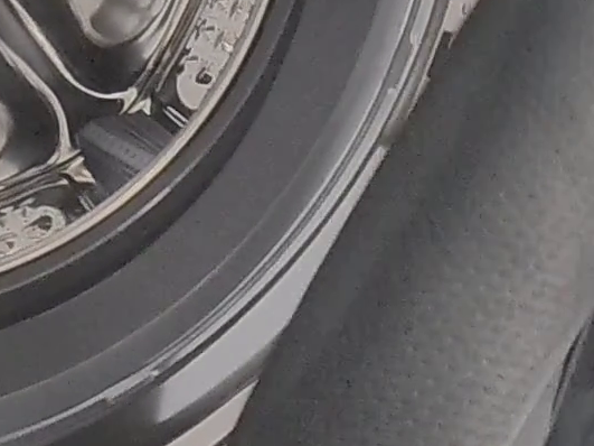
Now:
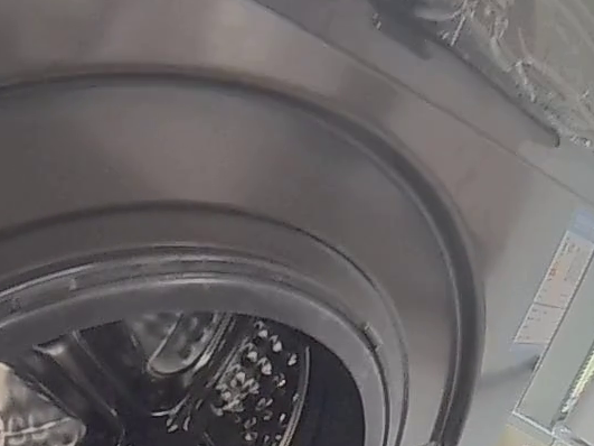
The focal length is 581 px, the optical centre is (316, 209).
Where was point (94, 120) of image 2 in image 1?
out of view
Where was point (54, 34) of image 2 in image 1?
out of view
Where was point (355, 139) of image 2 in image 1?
out of view
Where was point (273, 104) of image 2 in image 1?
out of view
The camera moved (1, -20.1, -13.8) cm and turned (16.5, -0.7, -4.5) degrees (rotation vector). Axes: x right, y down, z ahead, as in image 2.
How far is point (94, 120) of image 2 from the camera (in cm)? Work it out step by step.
Same point in image 1: out of view, so can't triangulate
Depth by eye ≈ 17.3 cm
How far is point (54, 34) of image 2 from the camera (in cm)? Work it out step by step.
Same point in image 1: out of view, so can't triangulate
Depth by eye ≈ 15.2 cm
